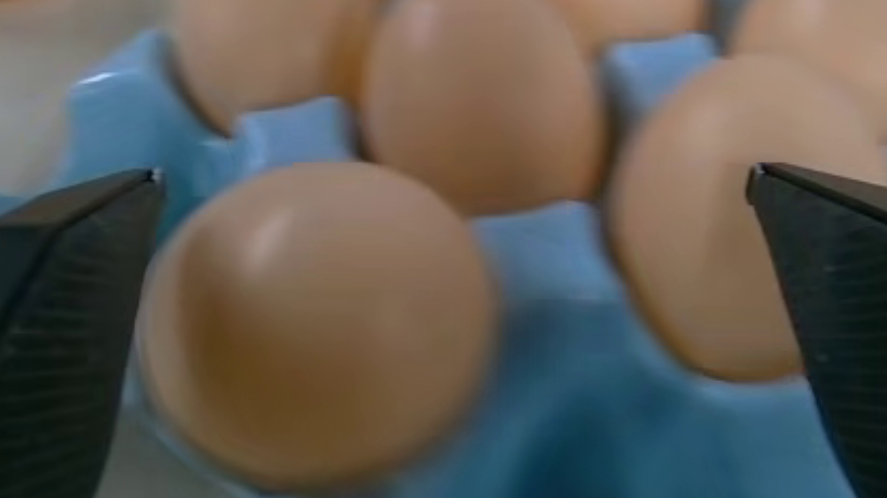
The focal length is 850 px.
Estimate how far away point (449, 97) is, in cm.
12.6
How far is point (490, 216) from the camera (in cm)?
12.1
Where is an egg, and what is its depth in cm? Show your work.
Location: (313, 323)
Edges: (199, 443), (440, 201)
Size in pixels = √((440 − 199)² + (443 − 201)²) = 342 px
Actual size ≈ 3.9 cm
Depth = focal length × actual size / size in pixels = 850 × 3.9 / 342 = 9.7 cm
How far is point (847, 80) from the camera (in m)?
0.133
